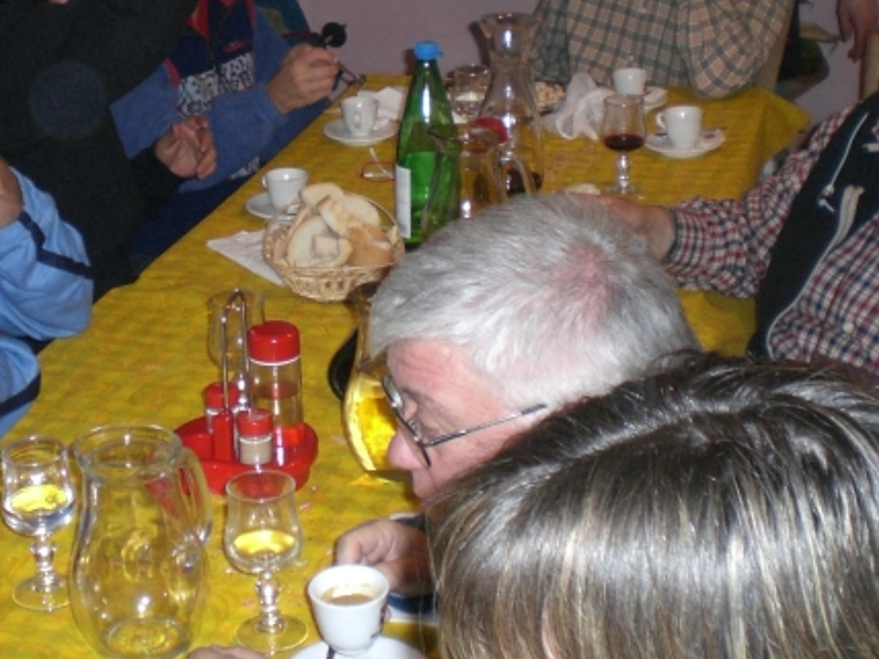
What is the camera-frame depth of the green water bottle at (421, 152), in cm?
241.3
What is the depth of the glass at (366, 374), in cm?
181.9
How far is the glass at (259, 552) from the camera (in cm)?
154.7
